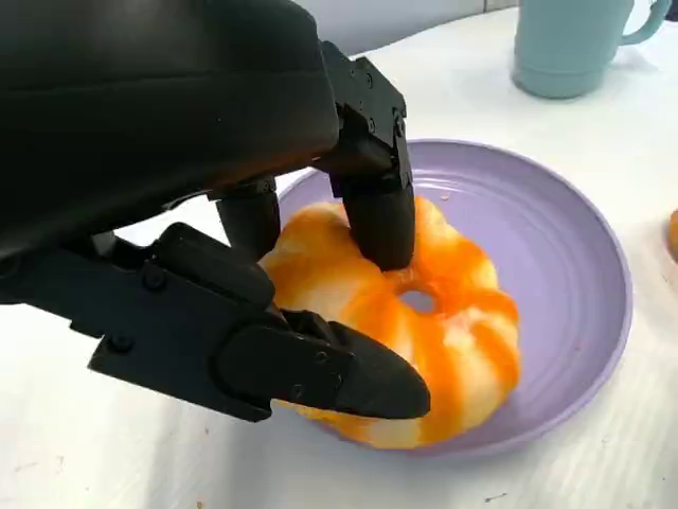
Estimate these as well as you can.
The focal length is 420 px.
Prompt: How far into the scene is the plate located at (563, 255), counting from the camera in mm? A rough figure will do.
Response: 228 mm

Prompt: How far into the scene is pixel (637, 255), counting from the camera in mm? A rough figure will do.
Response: 231 mm

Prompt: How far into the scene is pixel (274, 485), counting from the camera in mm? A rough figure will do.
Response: 183 mm

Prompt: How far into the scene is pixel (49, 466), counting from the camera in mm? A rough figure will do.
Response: 204 mm

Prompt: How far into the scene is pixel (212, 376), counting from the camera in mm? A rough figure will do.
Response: 86 mm

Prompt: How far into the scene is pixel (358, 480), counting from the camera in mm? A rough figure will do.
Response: 179 mm

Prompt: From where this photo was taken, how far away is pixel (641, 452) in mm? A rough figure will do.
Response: 171 mm

